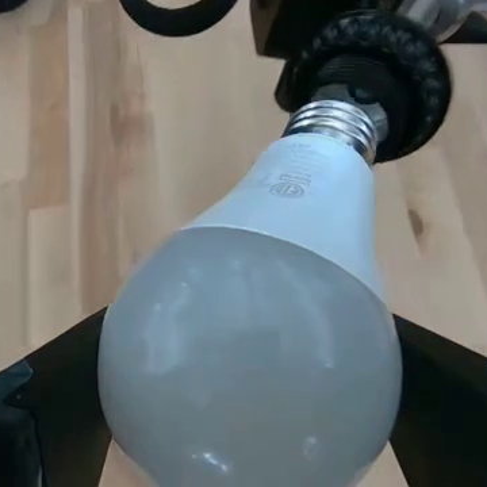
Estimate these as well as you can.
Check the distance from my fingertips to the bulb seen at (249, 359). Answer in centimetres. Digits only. 3.8
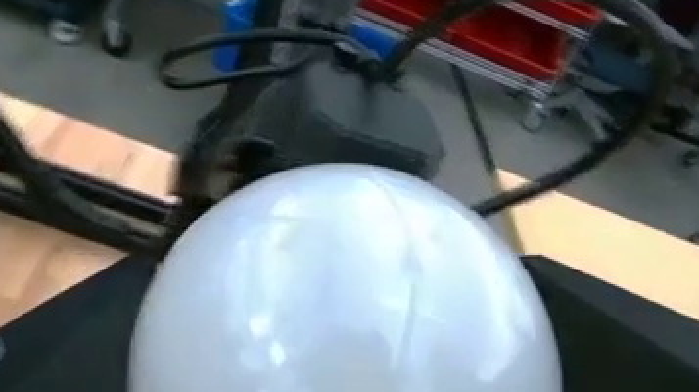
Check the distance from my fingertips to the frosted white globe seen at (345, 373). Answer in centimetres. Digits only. 3.0
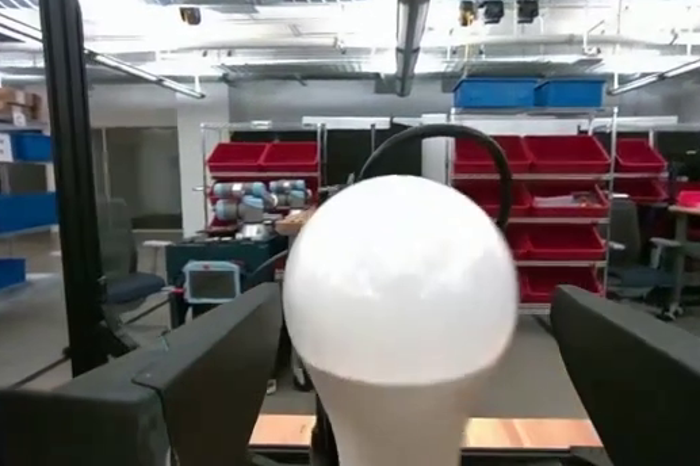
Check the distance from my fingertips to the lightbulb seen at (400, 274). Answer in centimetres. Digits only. 0.9
